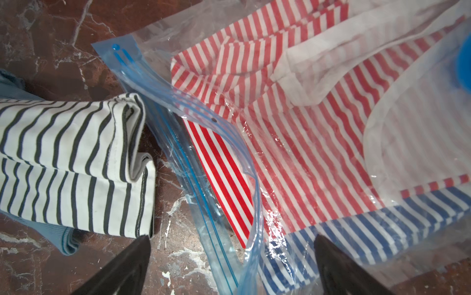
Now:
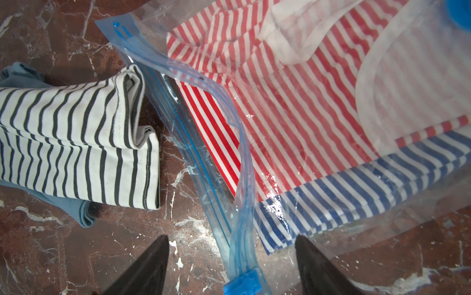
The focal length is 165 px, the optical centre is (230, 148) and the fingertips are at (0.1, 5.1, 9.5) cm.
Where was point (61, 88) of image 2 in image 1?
[46, 105]
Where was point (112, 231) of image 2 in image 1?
[99, 258]
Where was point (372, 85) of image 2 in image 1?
[379, 134]
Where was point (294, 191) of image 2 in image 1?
[298, 233]
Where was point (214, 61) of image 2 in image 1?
[222, 94]
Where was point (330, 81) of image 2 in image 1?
[339, 126]
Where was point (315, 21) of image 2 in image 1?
[329, 68]
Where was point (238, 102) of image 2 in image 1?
[246, 139]
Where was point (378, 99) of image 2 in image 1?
[385, 148]
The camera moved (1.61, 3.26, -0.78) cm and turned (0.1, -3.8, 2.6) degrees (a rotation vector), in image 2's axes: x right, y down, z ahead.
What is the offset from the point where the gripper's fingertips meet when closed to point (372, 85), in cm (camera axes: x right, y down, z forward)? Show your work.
In image 1: (379, 134)
Lens distortion: small, but non-square pixels can throw off triangulation
Depth by eye: about 13.7 cm
Right of the camera: about 11.8 cm
Down from the camera: about -4.8 cm
Offset = (right, down, depth) - fingertips = (11.8, -4.8, 13.7) - (0.1, 5.1, 9.5) = (11.7, -9.9, 4.2) cm
Between the fingers? no
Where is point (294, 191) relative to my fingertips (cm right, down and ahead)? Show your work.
In image 1: (298, 233)
Lens distortion: small
Without the rotation = (298, 233) rotated by (-0.1, 3.8, -2.6) degrees = (315, 232)
Parallax in y = 232 - 191 = 41 px
Pixels from centre = 232 - 148 = 84 px
Depth = (focal length * move down - pixels from centre * move ahead) / parallax = (165 * 3.26 - 84 * (-0.78)) / 41 = (537.9 - (-65.52)) / 41 = 603.42 / 41 = 14.7 cm
Right of the camera: about 5.7 cm
Down from the camera: about 3.6 cm
Offset = (right, down, depth) - fingertips = (5.7, 3.6, 14.7) - (0.1, 5.1, 9.5) = (5.6, -1.5, 5.2) cm
Between the fingers? no
